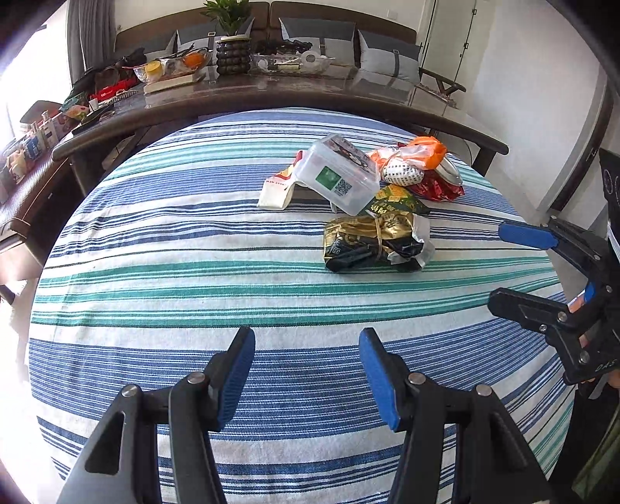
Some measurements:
Prompt: Which one is deeper in the image, the dark wooden counter at (349,93) or pixel (320,206)?
Response: the dark wooden counter at (349,93)

Prompt: From where this photo was taken, how far away is the orange plastic bag at (422,151)? (Unit: millimeters)
Response: 178 mm

Prompt: hey which is further back, the gold-black crumpled bag at (372,244) or pixel (500,307)
Response: the gold-black crumpled bag at (372,244)

Prompt: What's the range from the camera to the white-red wrapper at (277,190)? (Unit: millimeters)
Response: 206 mm

